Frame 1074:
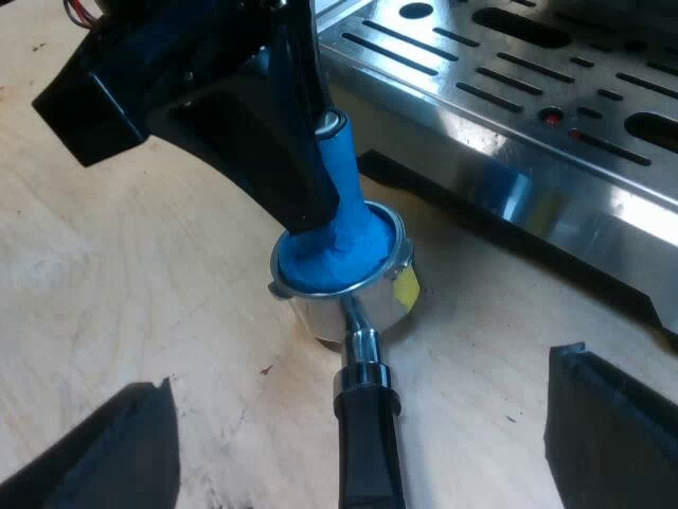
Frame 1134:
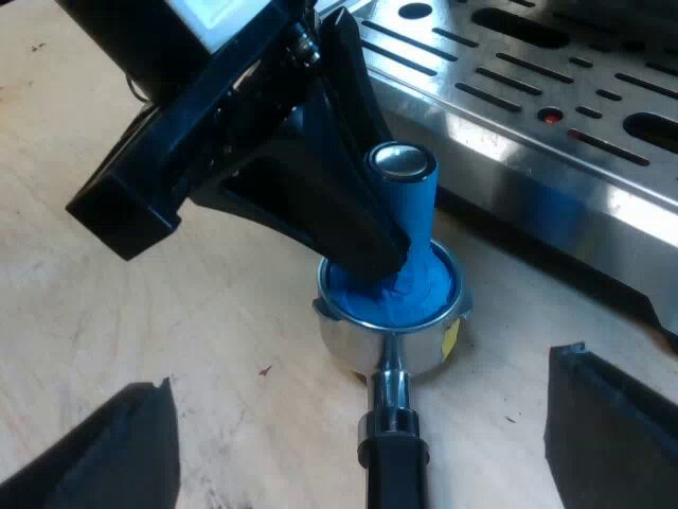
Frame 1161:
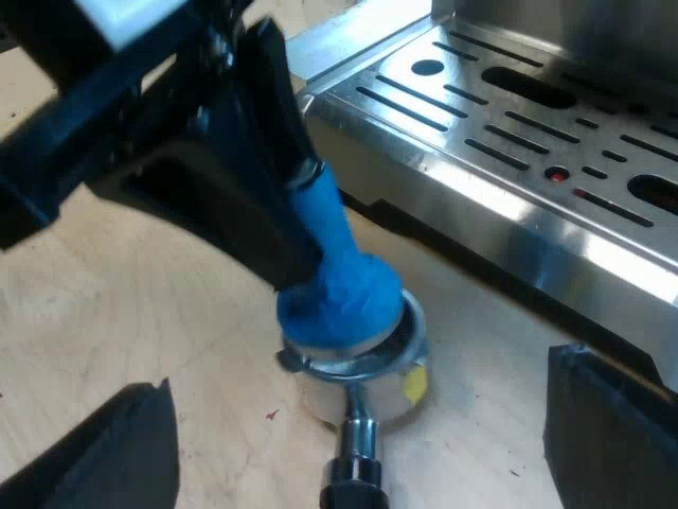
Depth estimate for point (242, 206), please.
about 0.201 m
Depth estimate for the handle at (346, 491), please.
about 0.232 m
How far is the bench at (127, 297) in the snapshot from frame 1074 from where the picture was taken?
about 0.322 m
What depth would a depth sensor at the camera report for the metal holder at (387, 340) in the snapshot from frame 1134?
about 0.237 m
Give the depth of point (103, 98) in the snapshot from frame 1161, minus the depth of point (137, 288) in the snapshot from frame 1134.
-0.164 m
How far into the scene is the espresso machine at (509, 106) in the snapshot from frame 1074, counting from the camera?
about 0.296 m
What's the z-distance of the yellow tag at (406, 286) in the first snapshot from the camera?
about 0.263 m
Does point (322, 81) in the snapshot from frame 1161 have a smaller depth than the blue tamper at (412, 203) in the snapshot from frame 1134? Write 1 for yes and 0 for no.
0
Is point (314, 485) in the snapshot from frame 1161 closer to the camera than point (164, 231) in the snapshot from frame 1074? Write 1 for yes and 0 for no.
1
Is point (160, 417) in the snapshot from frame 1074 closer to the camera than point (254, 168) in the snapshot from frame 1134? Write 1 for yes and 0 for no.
1
